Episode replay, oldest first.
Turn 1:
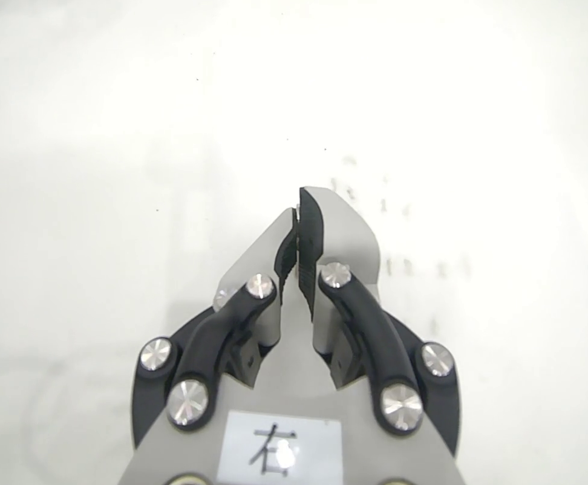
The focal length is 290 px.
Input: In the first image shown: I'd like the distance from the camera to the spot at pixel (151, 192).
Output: 15.5cm.
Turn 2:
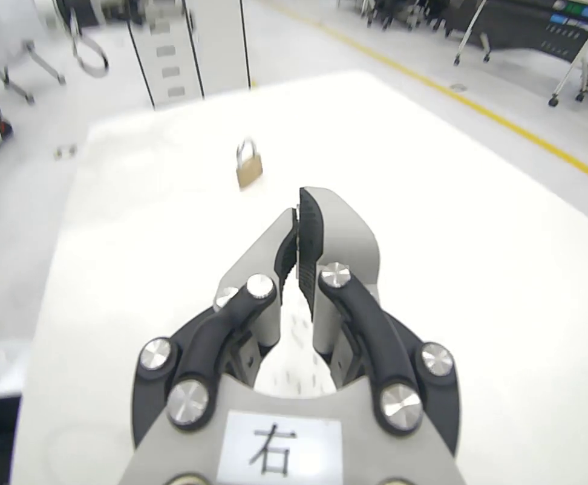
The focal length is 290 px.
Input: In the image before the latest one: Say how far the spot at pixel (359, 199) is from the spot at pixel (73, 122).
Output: 17.9cm.
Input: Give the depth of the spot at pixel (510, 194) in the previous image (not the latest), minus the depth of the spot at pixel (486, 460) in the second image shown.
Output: -3.6cm.
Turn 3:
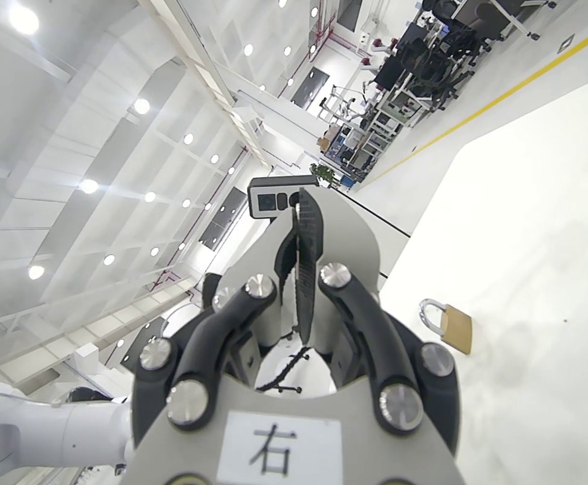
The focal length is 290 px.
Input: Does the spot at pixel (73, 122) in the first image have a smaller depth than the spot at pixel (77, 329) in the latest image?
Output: Yes.
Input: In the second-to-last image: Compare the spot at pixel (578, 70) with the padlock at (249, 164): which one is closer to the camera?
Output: The padlock at (249, 164).
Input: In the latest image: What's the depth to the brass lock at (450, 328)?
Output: 32.9cm.
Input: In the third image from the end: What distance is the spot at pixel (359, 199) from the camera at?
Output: 15.4cm.
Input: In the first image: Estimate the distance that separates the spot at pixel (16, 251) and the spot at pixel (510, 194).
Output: 26.8cm.
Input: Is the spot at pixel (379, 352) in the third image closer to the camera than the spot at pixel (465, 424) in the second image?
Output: Yes.
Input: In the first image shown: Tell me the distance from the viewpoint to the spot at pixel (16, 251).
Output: 14.6cm.
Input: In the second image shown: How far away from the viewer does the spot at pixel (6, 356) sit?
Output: 56.7cm.
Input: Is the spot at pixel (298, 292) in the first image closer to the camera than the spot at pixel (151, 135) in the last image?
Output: Yes.
